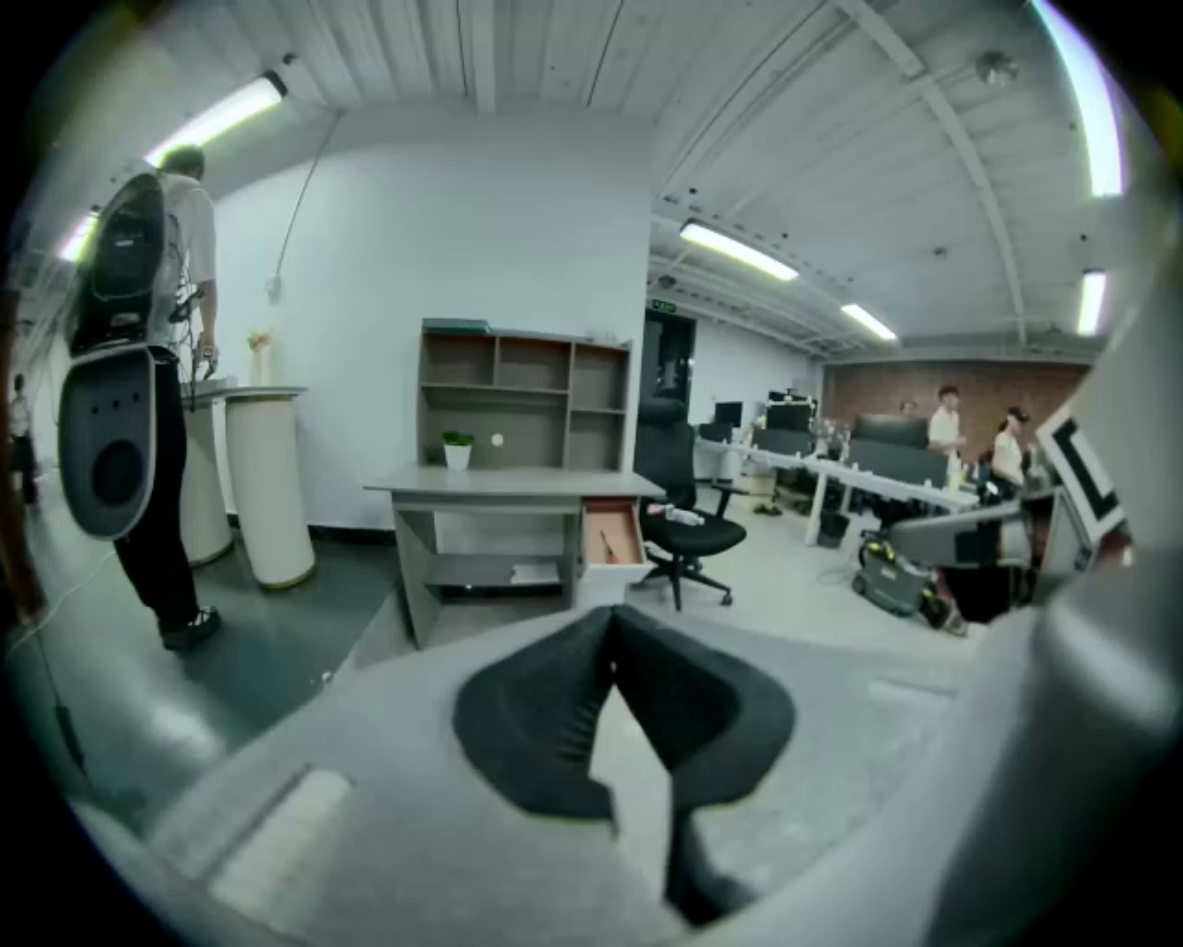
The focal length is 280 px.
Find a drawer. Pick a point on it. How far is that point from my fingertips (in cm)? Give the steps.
Where the fingertips would meet: pixel (622, 596), depth ≈ 11.0 cm
Drawer: pixel (610, 520), depth ≈ 101.7 cm
Forward = object depth - fingertip depth = 101.7 - 11.0 = 90.7 cm
Right of the fingertips ≈ 2.2 cm
Down from the fingertips ≈ 13.9 cm
Total distance = sqrt(forward^2 + right^2 + down^2) = sqrt(90.7^2 + 2.2^2 + 13.9^2) = 91.8 cm
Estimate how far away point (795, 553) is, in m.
2.069
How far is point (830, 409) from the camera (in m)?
4.443
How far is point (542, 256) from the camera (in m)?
1.106
